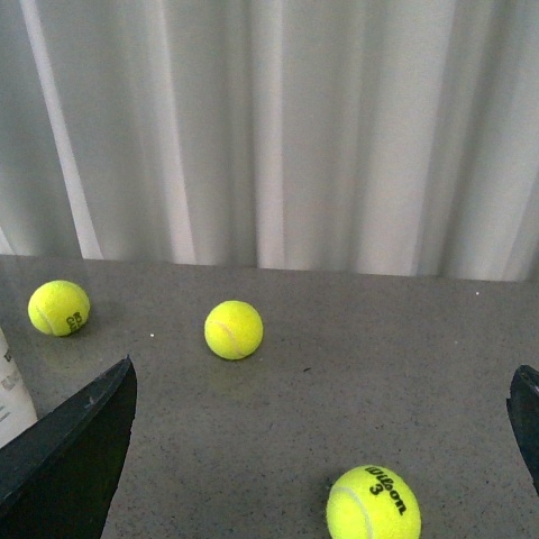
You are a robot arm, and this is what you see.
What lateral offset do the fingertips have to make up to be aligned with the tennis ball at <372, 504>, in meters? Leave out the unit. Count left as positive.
-0.056
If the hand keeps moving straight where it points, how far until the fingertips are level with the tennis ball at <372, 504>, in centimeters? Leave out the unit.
11.1
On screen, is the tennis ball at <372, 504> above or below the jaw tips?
below
